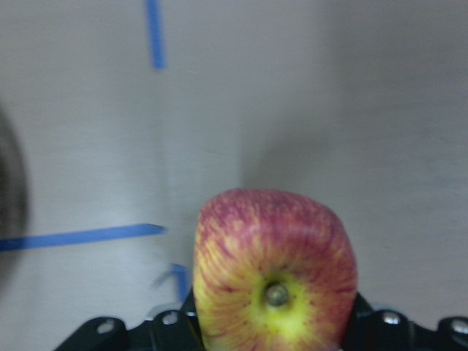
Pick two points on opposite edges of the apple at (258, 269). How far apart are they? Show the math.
Real span: about 5.6 cm
Edge pixels: (194, 269), (356, 269)
Apparent span = 356 - 194 = 162 px
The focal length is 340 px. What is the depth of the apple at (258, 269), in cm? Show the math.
Depth = focal length * real span / apparent span = 340 * 5.6 / 162 = 11.8 cm
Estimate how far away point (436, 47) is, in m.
0.259
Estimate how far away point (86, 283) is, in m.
0.282
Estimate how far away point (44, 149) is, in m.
0.269
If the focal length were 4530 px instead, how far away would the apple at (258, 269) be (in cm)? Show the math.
Depth = focal length * real span / apparent span = 4530 * 5.6 / 162 = 156.6 cm
